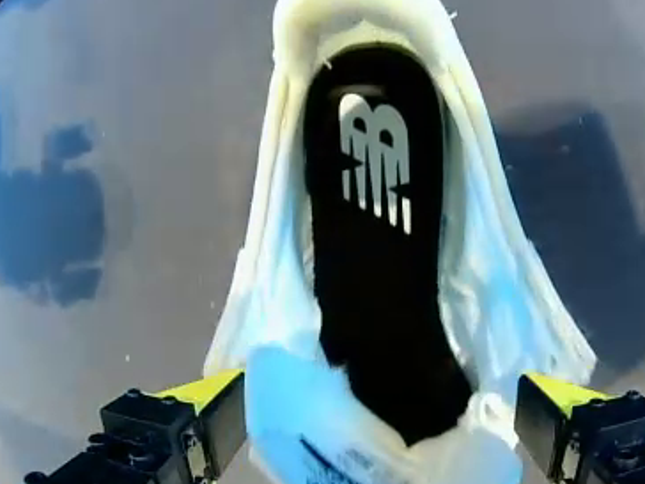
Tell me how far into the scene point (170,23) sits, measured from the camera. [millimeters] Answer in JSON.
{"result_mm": 208}
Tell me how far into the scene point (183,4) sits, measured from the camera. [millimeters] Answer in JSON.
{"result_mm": 205}
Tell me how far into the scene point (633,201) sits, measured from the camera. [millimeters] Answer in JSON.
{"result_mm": 164}
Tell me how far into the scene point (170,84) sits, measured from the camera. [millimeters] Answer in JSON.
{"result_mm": 213}
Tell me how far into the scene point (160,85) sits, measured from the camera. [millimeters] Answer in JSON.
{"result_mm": 215}
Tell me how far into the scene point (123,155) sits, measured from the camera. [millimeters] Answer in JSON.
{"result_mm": 227}
